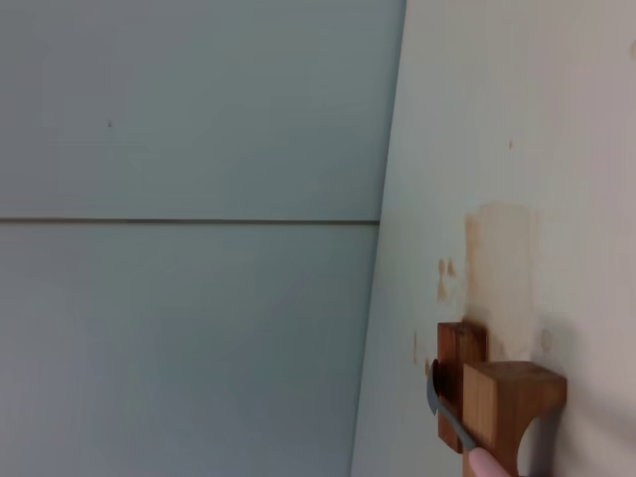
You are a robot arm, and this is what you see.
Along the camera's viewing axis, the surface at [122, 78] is 18.8 inches out.
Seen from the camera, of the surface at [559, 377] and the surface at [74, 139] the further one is the surface at [74, 139].
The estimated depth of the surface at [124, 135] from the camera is 19.2 inches.
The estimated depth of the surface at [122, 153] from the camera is 19.3 inches.
